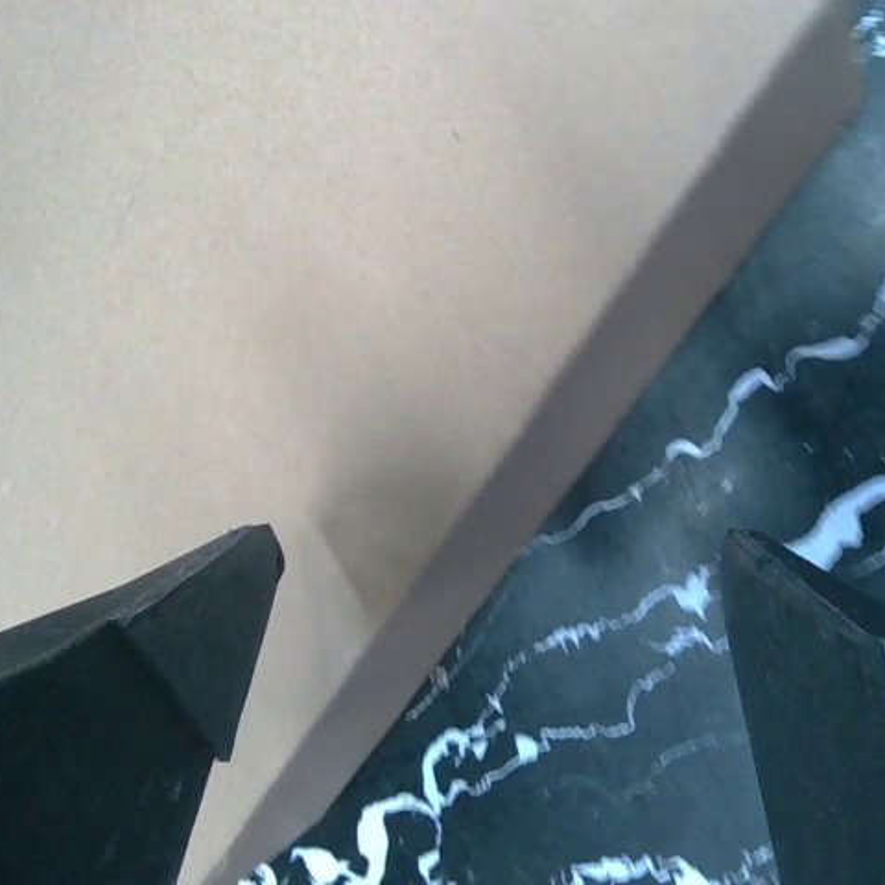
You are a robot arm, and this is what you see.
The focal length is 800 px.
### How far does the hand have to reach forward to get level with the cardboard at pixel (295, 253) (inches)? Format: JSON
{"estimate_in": 1.9}

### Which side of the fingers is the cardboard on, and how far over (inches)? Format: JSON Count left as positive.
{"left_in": 1.5}

